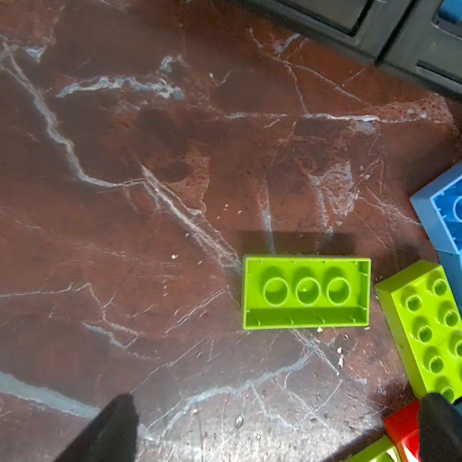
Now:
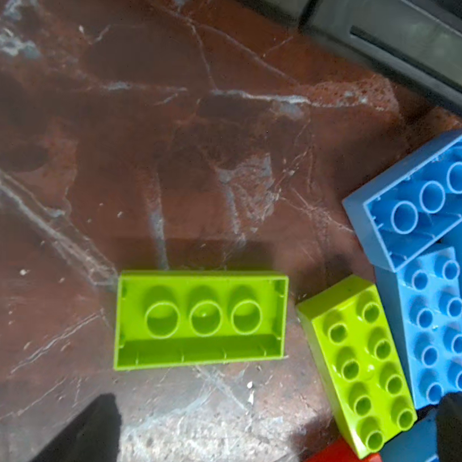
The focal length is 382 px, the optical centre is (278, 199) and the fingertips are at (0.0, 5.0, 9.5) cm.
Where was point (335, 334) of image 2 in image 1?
[411, 304]
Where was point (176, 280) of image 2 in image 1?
[285, 262]
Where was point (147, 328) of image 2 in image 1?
[265, 298]
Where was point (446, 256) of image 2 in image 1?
out of view
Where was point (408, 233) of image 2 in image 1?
out of view
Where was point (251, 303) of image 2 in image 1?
[342, 280]
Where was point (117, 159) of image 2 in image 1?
[237, 170]
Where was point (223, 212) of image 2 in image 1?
[315, 209]
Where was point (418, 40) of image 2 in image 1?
out of view
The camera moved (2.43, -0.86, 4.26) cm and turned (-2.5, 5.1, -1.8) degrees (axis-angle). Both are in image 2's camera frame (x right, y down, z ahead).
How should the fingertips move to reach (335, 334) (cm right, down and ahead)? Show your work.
Match in image 1: (411, 304)
Lens distortion: small
Without the rotation = (411, 304) rotated by (2.5, -5.1, 1.8) degrees = (370, 287)
Disparity in y = 287 - 334 = -47 px
Pixels from centre = 287 - 199 = 88 px
Depth = (focal length × move down - pixels from centre × move ahead) / disparity = (382 × (-0.86) - 88 × 4.26) / (-47) = (-328.52 - 374.88) / (-47) = -703.4 / (-47) = 15.0 cm
Right of the camera ≈ 2.2 cm
Down from the camera ≈ 5.0 cm
From the fingertips = (right, down, depth) - fingertips = (2.2, 5.0, 15.0) - (0.0, 5.0, 9.5) = (2.2, 0.0, 5.5) cm
Between the fingers? no
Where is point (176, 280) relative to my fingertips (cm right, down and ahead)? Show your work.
Match in image 1: (285, 262)
Lens distortion: small
Without the rotation = (285, 262) rotated by (2.5, -5.1, 1.8) degrees = (249, 245)
Disparity in x = 249 - 176 = 73 px
Pixels from centre = 249 - 278 = -29 px
Depth = (focal length × move right - pixels from centre × move ahead) / disparity = (382 × 2.43 - (-29) × 4.26) / 73 = (928.26 - (-123.54)) / 73 = 1051.8 / 73 = 14.4 cm
Right of the camera ≈ -3.8 cm
Down from the camera ≈ 2.9 cm
From the fingertips = (right, down, depth) - fingertips = (-3.8, 2.9, 14.4) - (0.0, 5.0, 9.5) = (-3.8, -2.1, 4.9) cm
Between the fingers? no
